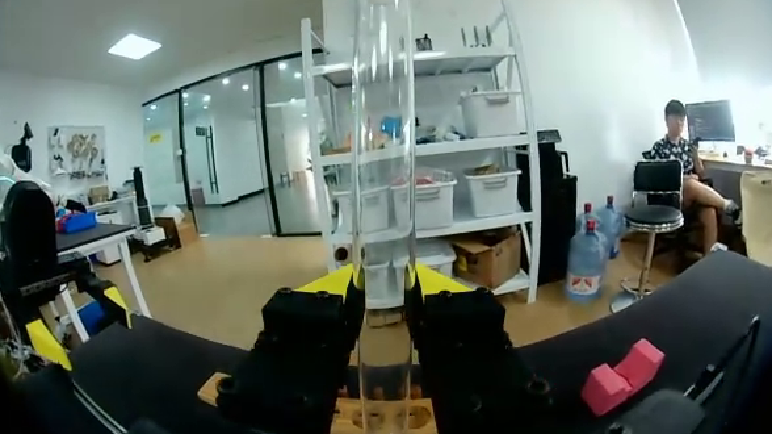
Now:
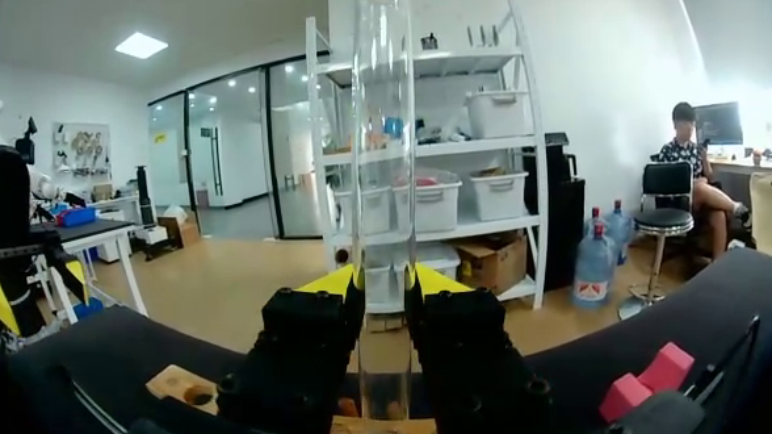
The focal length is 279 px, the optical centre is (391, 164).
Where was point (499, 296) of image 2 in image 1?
[495, 290]
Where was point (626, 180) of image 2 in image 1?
[618, 176]
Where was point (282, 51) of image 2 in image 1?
[276, 49]
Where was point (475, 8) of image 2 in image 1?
[469, 5]
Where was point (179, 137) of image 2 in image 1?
[174, 137]
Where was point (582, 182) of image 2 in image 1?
[574, 178]
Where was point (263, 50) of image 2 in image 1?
[256, 48]
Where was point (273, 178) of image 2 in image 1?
[269, 175]
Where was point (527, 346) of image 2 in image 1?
[520, 338]
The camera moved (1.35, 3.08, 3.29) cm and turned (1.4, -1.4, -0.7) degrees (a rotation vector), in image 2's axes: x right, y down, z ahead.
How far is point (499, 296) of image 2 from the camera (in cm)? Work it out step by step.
Match in image 1: (495, 290)
Lens distortion: too large to triangulate
Depth by eye ≈ 129.9 cm
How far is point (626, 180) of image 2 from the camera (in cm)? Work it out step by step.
Match in image 1: (618, 176)
Lens distortion: too large to triangulate
Depth by eye ≈ 161.7 cm
